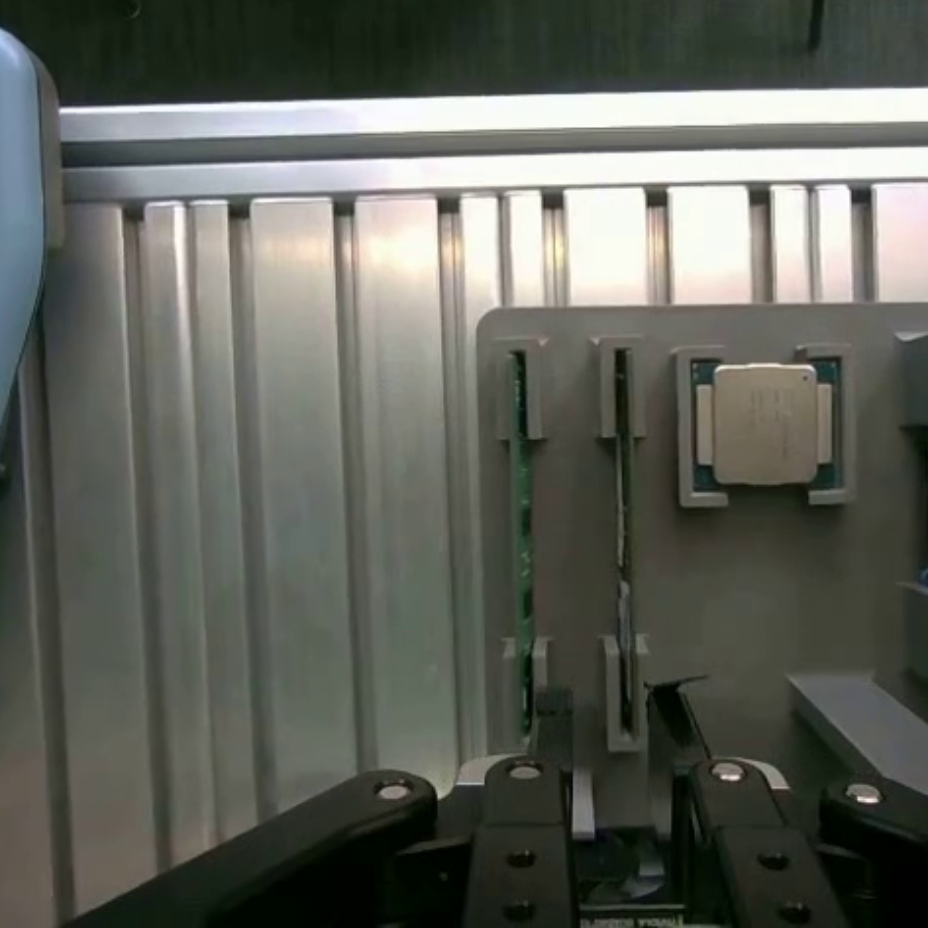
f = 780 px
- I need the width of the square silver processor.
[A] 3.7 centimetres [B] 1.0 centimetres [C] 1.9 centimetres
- A
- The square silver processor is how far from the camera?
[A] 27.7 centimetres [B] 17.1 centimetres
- A
